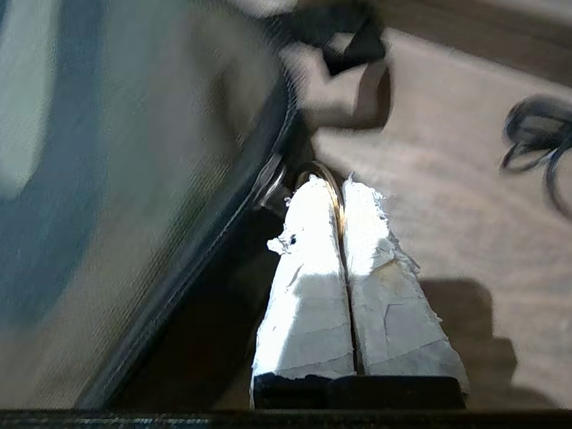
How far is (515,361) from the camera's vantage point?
9.41 inches

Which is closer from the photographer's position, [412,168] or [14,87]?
[14,87]

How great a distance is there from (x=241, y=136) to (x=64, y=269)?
0.068m

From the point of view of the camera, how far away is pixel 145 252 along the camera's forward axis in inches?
4.52

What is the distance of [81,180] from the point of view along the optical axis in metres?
0.120

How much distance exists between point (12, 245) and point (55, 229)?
1.6cm

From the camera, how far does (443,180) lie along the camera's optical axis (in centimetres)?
27.0

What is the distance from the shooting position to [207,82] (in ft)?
0.384

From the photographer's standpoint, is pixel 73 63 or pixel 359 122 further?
pixel 359 122

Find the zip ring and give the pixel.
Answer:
[320, 172]

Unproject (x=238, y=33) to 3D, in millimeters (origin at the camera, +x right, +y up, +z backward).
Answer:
(-15, 56, -118)

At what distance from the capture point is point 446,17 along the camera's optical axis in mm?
257

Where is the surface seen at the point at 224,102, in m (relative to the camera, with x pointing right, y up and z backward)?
(-0.018, 0.034, -0.116)

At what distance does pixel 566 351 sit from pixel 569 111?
164mm

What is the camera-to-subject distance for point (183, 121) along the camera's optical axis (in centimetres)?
11.6

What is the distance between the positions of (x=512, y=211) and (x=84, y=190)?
0.260 metres

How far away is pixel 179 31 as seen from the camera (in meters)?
0.119
